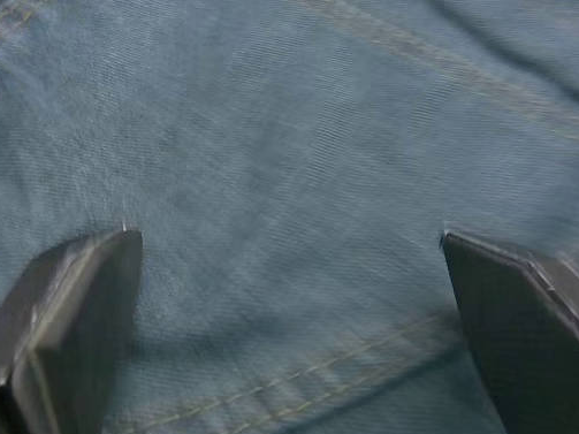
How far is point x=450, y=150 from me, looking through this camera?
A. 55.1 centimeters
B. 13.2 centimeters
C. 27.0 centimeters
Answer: B. 13.2 centimeters
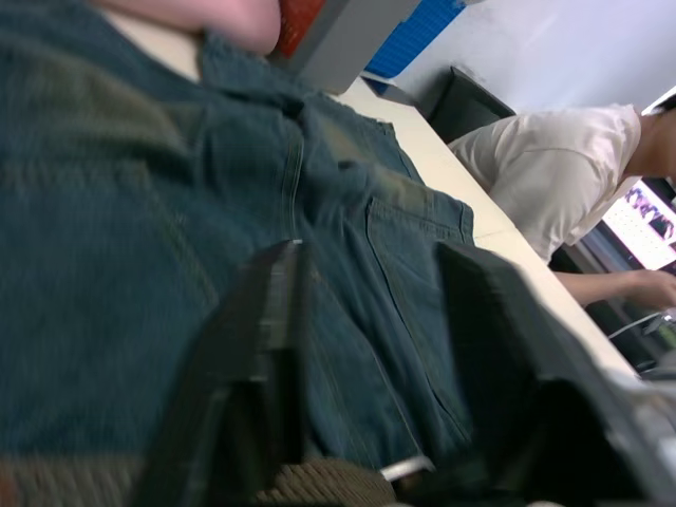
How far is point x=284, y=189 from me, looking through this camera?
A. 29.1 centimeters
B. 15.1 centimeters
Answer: A. 29.1 centimeters
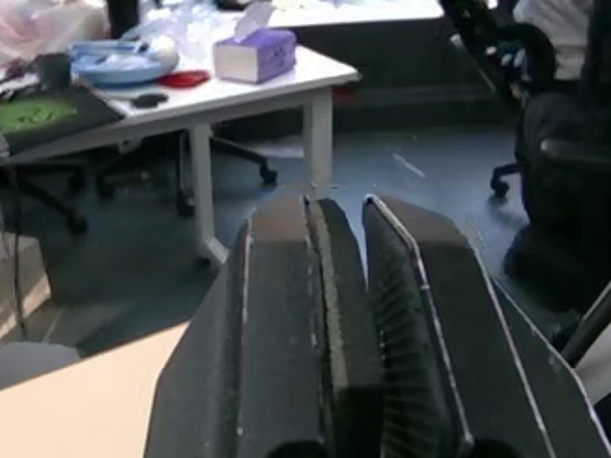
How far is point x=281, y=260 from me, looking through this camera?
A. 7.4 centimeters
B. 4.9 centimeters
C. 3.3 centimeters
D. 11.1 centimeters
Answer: A. 7.4 centimeters
